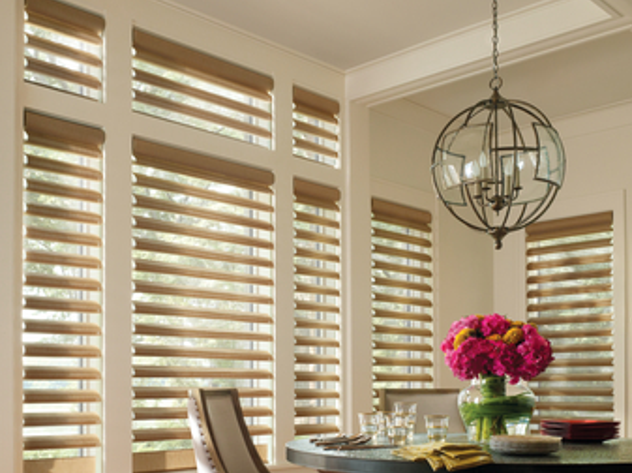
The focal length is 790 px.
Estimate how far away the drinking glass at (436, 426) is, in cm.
267.6
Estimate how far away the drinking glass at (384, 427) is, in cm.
286.9
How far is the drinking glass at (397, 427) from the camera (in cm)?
279.1
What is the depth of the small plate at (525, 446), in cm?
243.8
